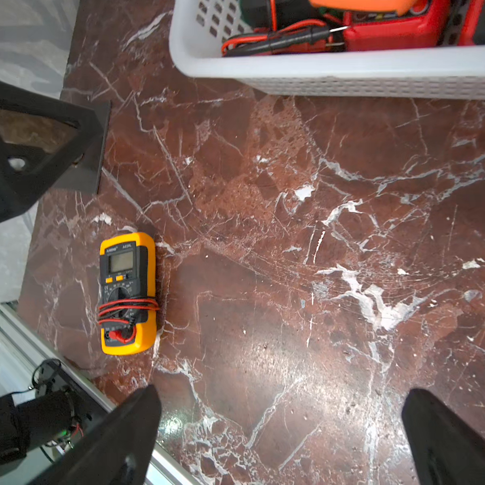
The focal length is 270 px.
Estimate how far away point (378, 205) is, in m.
0.25
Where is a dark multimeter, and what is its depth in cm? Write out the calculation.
Pixel: (127, 308)
Opposite edges: (101, 293), (155, 293)
Size in pixels = 155 − 101 = 54 px
True size ≈ 7.0 cm
Distance from the camera = focal length × true size / size in pixels = 270 × 7.0 / 54 = 35.0 cm
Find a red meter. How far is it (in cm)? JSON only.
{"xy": [375, 31], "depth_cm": 20.8}
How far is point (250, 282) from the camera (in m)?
0.31
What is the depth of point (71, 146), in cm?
16.8
